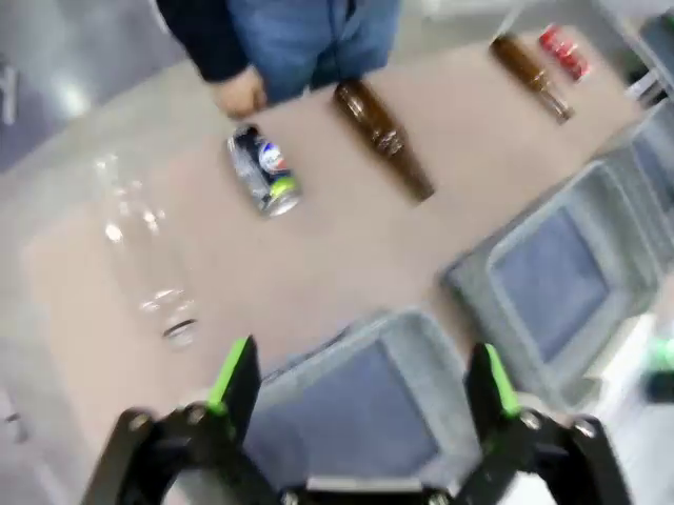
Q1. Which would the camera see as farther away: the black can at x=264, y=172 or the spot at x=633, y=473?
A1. spot at x=633, y=473

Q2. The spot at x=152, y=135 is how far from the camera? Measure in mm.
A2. 1318

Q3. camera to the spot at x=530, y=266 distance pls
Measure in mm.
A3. 480

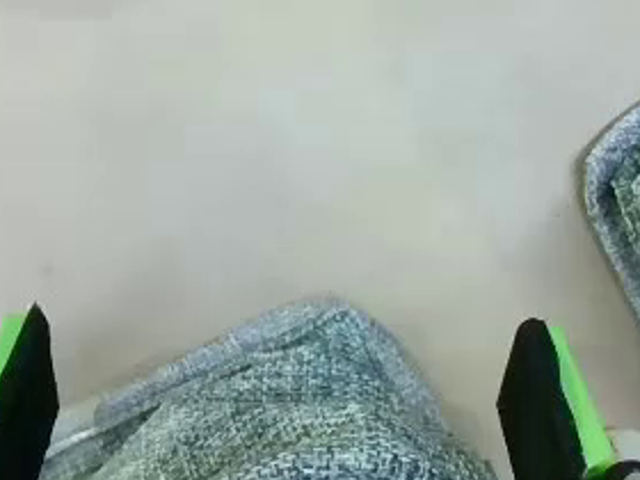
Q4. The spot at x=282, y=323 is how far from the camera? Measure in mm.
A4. 242

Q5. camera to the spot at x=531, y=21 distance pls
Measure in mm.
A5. 240

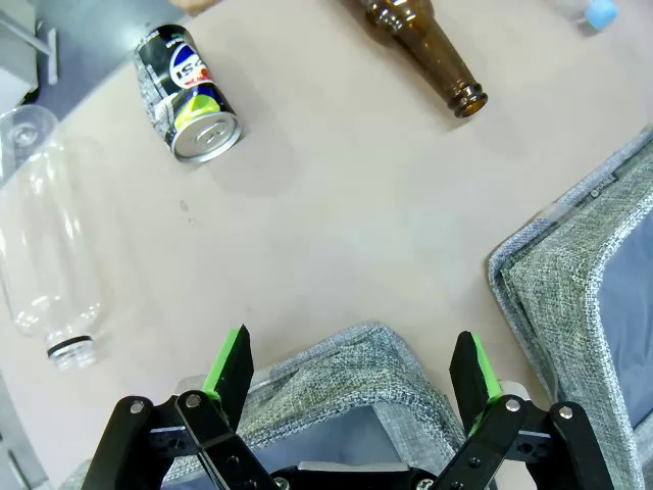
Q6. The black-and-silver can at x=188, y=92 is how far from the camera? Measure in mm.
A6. 226

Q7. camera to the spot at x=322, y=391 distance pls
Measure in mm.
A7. 157

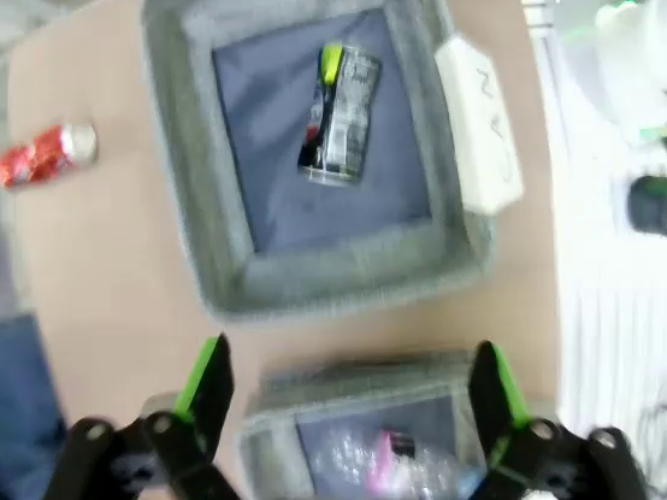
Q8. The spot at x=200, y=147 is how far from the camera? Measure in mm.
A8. 359

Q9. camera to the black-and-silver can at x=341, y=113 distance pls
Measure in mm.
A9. 325

